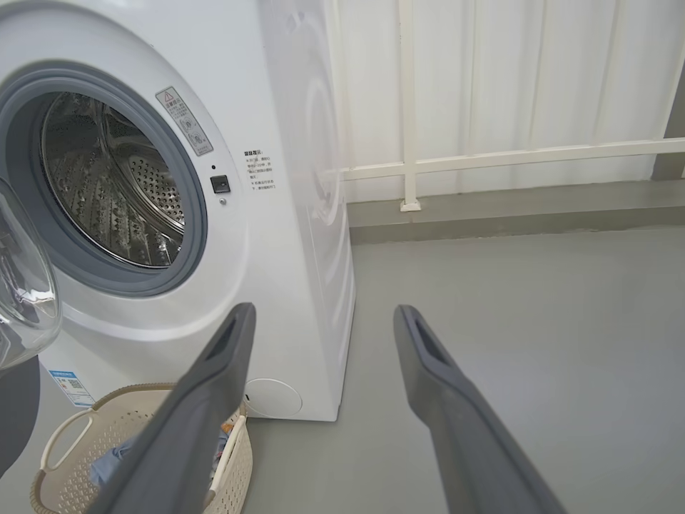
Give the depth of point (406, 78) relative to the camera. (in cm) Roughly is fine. About 102 cm.
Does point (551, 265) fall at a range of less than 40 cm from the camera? Nope.
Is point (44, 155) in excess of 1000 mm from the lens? Nope.
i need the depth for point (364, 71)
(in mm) About 1057 mm.
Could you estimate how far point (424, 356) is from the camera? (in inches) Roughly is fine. About 3 in.
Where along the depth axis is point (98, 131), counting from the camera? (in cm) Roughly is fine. About 62 cm.
